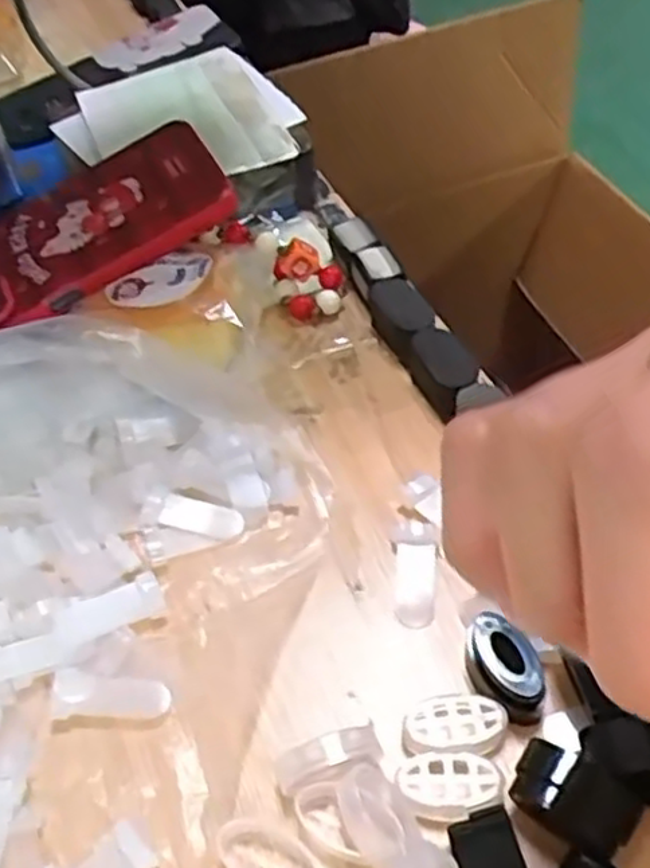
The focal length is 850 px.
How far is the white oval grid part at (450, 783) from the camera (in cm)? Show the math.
Edges: (396, 786), (504, 786)
Real span ≈ 3.2 cm
Span in pixels = 504 − 396 = 108 px
Distance = focal length × real span / span in pixels = 850 × 3.2 / 108 = 25.2 cm
